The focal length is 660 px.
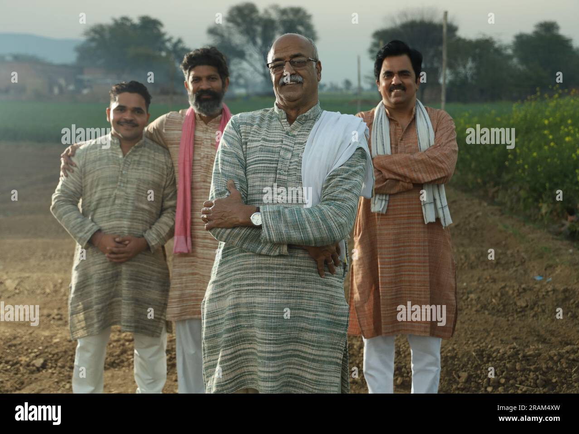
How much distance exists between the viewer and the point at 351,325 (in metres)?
3.66

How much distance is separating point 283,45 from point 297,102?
0.24 meters

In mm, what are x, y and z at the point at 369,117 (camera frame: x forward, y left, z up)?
(3746, -450, 561)

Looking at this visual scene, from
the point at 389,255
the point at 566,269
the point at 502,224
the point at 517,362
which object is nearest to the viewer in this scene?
the point at 389,255

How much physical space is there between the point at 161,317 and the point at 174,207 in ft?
2.11

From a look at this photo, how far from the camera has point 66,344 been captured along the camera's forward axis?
527 centimetres

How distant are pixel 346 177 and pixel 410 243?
42.7 inches

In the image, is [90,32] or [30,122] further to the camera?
[90,32]

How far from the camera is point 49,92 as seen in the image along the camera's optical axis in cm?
4124

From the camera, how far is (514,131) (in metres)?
11.0

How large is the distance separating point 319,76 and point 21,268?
265 inches

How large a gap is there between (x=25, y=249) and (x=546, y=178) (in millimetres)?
7103

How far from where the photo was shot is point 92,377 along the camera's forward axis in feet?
12.2

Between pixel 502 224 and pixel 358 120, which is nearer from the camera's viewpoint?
pixel 358 120

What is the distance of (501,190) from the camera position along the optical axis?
32.6 feet

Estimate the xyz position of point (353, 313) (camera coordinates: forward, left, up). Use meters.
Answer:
(3.70, -0.35, -0.54)

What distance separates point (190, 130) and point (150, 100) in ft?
1.27

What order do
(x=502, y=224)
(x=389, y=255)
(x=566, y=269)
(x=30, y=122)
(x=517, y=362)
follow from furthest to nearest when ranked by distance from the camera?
(x=30, y=122) > (x=502, y=224) > (x=566, y=269) > (x=517, y=362) > (x=389, y=255)

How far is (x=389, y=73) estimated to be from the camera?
11.8 feet

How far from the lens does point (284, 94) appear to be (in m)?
2.70

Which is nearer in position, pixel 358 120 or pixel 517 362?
pixel 358 120

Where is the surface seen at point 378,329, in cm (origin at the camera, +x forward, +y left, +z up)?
(362, -48, -61)

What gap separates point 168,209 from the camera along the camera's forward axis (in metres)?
3.82
